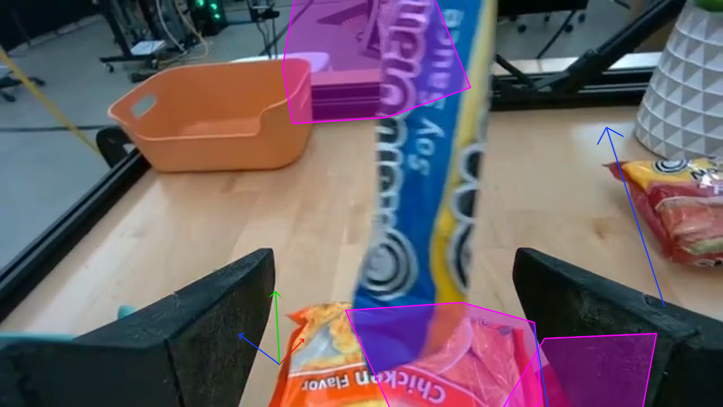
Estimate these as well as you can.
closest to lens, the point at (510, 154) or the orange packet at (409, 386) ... orange packet at (409, 386)
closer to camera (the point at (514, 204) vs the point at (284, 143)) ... point at (514, 204)
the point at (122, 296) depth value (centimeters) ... 28.5
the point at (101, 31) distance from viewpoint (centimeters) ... 485.2
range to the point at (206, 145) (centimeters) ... 37.7
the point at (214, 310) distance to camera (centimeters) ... 7.2
